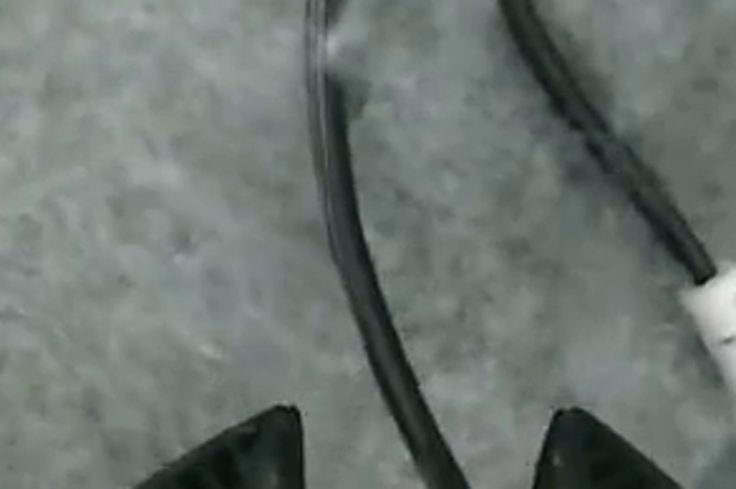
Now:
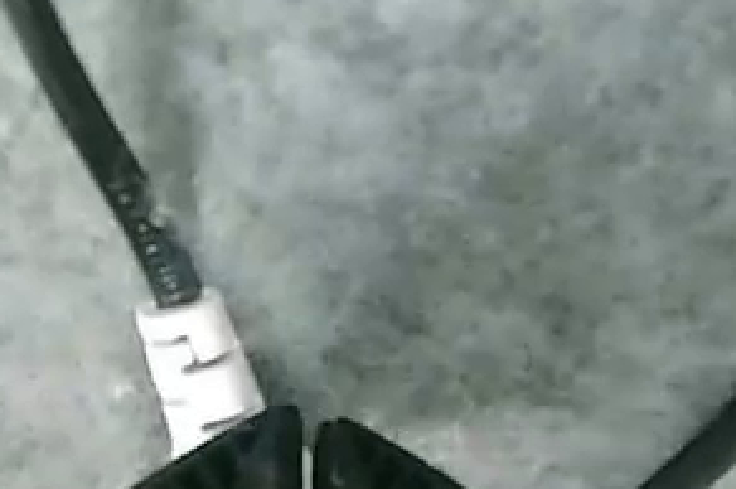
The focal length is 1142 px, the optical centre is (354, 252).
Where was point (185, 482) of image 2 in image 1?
on the gripper
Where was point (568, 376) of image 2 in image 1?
out of view
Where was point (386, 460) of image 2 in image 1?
on the gripper
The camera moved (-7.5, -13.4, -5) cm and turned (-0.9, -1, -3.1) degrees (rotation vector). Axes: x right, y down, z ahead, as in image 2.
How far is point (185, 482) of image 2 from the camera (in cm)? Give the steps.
In image 1: it moves with the camera, so can't triangulate
Depth ≈ 11.2 cm
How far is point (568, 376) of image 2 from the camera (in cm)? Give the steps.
In image 1: out of view, so can't triangulate
Depth ≈ 13.4 cm
